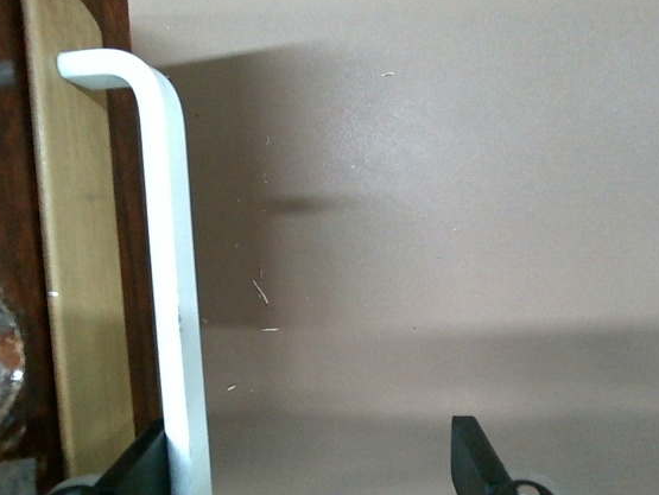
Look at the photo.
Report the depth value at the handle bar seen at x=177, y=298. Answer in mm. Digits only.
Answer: 133
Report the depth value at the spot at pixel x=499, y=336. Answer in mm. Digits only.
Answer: 254
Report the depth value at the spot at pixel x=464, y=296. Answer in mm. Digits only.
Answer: 258
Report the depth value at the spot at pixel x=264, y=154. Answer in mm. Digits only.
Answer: 282
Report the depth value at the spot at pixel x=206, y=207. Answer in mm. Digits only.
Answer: 293
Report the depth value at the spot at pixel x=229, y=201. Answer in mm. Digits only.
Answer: 289
